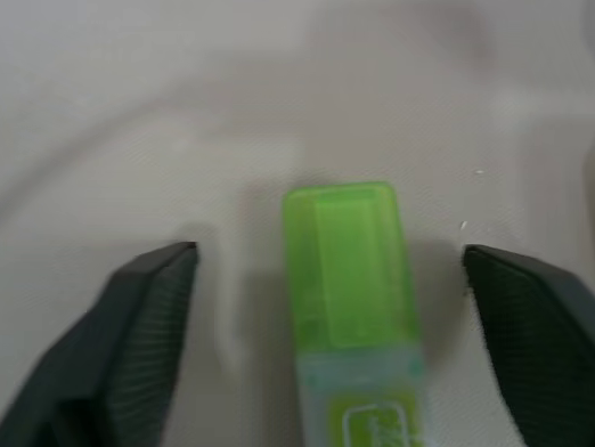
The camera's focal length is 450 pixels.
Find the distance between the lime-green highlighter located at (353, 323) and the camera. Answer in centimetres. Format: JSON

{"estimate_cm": 8.4}

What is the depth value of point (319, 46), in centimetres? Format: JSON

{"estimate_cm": 11.7}

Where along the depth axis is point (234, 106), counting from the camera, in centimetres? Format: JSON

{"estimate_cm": 11.3}

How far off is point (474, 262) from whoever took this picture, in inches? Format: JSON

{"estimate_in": 3.7}

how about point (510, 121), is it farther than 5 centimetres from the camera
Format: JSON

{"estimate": true}

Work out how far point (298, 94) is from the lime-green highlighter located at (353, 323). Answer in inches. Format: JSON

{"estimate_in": 2.4}

